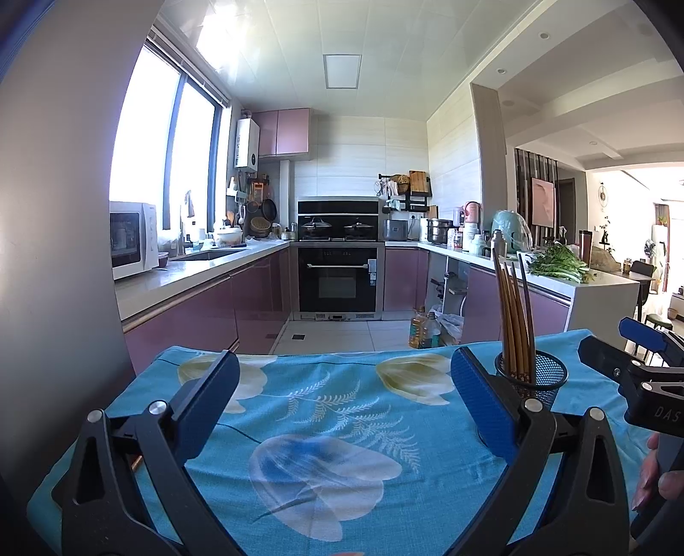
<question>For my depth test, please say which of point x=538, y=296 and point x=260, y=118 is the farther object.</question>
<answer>In this photo, of point x=538, y=296 and point x=260, y=118, the more distant one is point x=260, y=118.</answer>
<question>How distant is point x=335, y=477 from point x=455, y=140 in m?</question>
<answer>The Euclidean distance from point x=455, y=140 to point x=335, y=477 measures 2.58 meters.</answer>
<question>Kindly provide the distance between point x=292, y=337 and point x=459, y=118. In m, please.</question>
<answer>The actual distance between point x=292, y=337 and point x=459, y=118 is close to 2.46 meters.</answer>
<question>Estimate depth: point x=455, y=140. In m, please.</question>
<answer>Relative to the camera, point x=455, y=140 sits at a depth of 2.06 meters.</answer>
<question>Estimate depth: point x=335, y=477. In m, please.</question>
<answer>Along the camera's viewing axis, point x=335, y=477 is 0.20 meters out.</answer>
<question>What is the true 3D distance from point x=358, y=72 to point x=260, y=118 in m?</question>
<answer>Going straight from point x=358, y=72 to point x=260, y=118 covers 1.27 meters.</answer>
